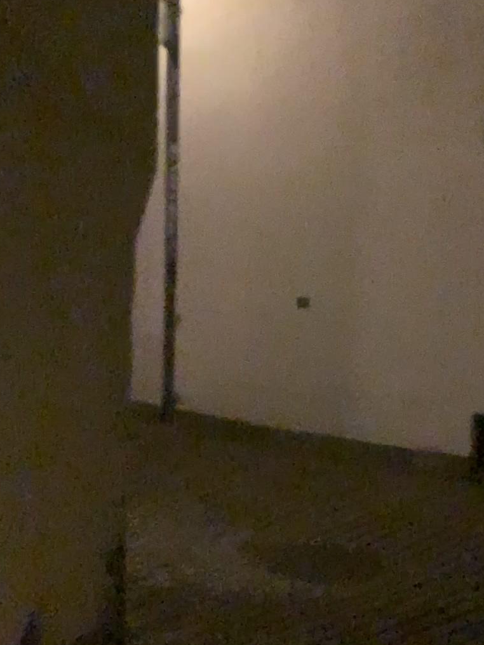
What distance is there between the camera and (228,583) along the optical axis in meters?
4.74

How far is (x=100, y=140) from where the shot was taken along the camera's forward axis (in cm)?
360

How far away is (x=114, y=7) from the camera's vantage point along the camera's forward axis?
11.9ft

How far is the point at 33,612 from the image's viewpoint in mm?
3324

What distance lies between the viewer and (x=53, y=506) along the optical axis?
3.43 metres

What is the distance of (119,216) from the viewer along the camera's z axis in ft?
12.1

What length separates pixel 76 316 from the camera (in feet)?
11.6
